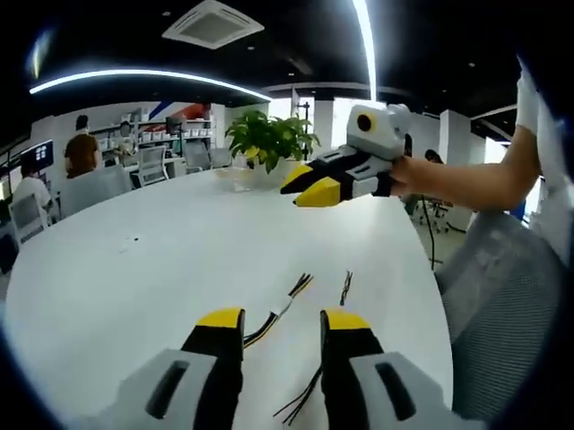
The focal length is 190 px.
### I want the one farther from the camera, the surface at (325, 236) or the surface at (163, 81).
The surface at (163, 81).

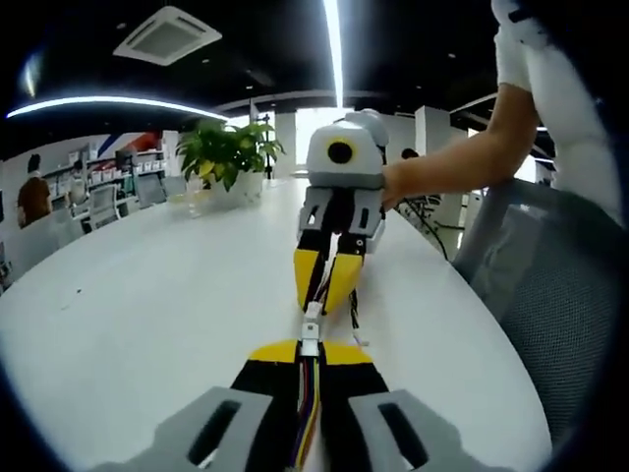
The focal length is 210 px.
### I want the one farther from the camera, the surface at (390, 113) or the surface at (294, 215).
The surface at (390, 113).

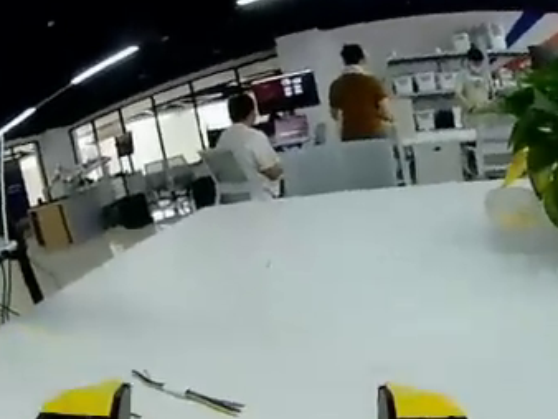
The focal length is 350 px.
### I want the one farther from the camera, the surface at (463, 35) or the surface at (372, 103).
The surface at (463, 35).

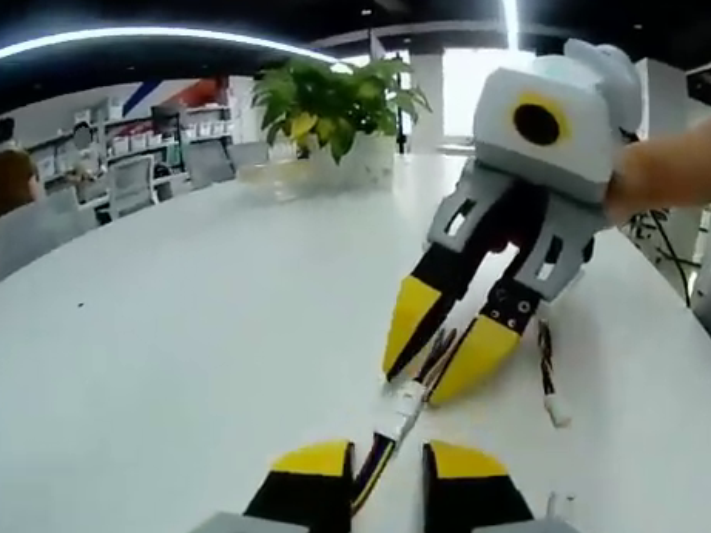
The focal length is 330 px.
### I want the one farther from the camera, the surface at (623, 351) or the surface at (213, 87).
The surface at (213, 87).

